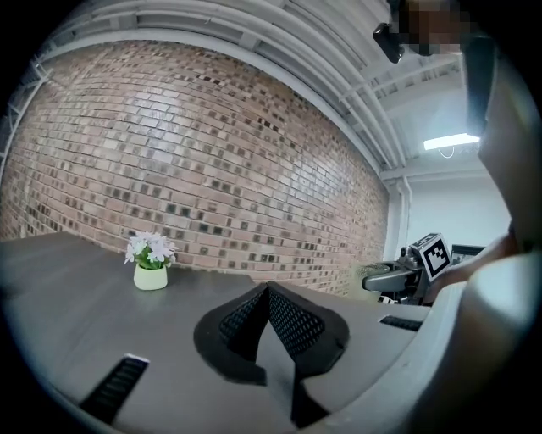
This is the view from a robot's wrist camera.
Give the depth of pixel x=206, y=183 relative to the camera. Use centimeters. 62.1 centimeters.
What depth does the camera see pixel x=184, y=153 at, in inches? 21.9 inches.
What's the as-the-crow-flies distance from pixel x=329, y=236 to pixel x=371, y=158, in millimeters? 1725 millimeters.
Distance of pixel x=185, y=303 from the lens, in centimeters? 32.9 centimeters.
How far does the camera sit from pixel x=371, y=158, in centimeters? 169.5 centimeters.
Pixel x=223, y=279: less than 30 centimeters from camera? No.
